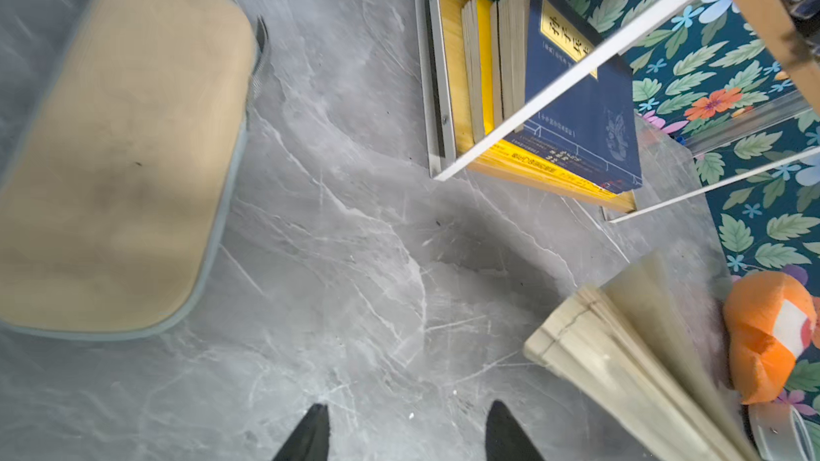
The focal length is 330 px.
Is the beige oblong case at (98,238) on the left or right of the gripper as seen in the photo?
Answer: left
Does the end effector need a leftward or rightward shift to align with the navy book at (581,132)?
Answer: right
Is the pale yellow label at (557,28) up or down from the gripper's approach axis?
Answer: up
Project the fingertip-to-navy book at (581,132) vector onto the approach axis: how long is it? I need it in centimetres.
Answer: 23.9
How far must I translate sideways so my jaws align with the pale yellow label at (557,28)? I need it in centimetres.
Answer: 13.4 right
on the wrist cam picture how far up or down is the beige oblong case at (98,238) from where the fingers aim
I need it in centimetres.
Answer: 2.7 up
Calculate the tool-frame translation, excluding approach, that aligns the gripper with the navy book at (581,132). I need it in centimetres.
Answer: 15.6 right / 2.8 up
